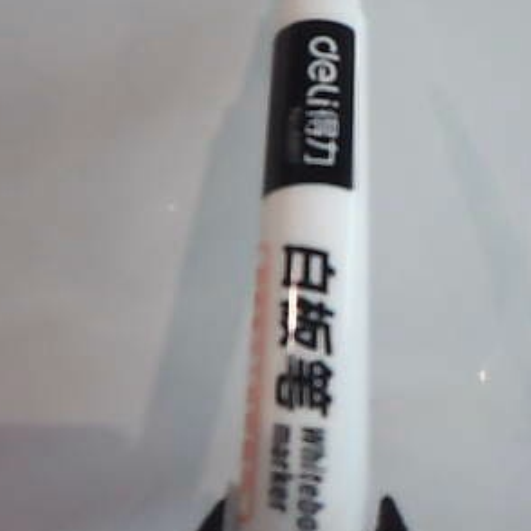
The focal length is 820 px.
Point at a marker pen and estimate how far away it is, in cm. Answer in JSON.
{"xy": [306, 427], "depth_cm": 9.3}
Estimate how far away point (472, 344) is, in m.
0.183
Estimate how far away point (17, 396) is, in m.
0.206
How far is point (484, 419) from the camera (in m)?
0.188
